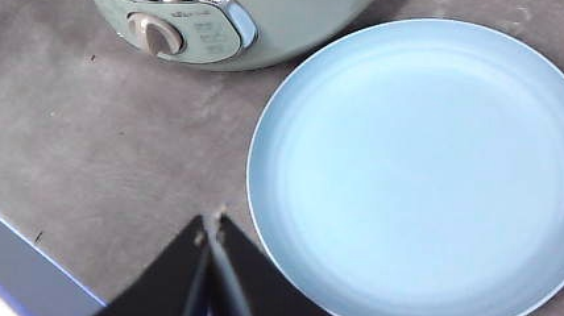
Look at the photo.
Would the hand remain short of the plate at pixel (427,177) following a 100 mm forward move along its axis?
Answer:
Yes.
Say whether the arm needs to shift left or right to align with the plate at pixel (427,177).
Answer:
Right.
